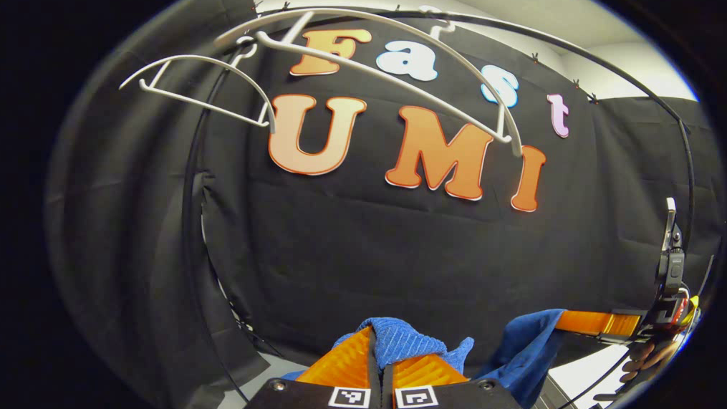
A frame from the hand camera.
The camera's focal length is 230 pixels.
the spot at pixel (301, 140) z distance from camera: 70.8 centimetres
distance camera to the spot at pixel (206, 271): 69.7 centimetres
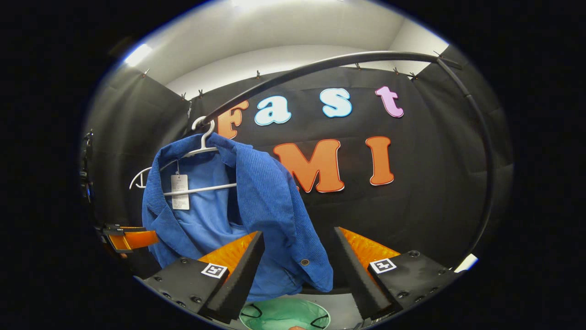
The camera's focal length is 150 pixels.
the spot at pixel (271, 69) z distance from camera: 103.8 centimetres
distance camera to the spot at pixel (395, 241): 70.5 centimetres
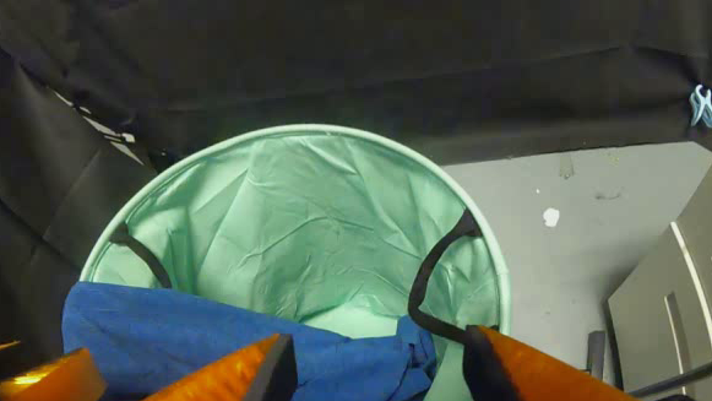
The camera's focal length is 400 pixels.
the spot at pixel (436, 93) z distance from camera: 88.9 centimetres
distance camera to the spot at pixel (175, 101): 87.1 centimetres
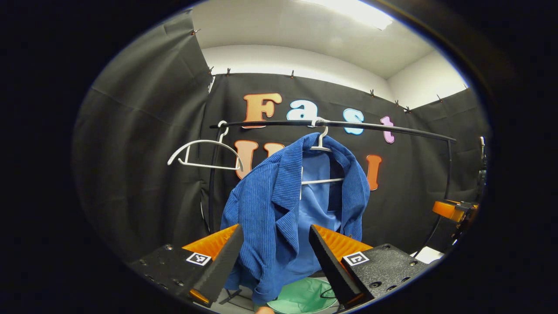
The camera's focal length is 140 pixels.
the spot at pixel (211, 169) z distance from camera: 45.3 centimetres
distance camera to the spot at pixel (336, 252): 8.0 centimetres
